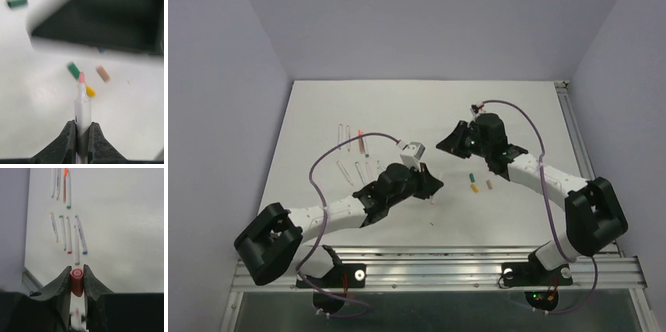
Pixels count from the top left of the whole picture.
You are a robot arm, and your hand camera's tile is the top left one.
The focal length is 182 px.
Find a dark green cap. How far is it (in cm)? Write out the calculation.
Location: (17, 1)
Edges: (7, 4), (27, 0)
Span in the image = sqrt((27 - 7)^2 + (4 - 0)^2) = 20 px
Real span ≈ 3.2 cm
Depth = focal length * real span / span in the image = 182 * 3.2 / 20 = 29.1 cm
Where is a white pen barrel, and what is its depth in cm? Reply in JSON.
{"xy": [83, 113], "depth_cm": 13.4}
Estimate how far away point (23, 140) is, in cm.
24.6
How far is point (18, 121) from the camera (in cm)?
24.7
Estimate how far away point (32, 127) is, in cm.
25.6
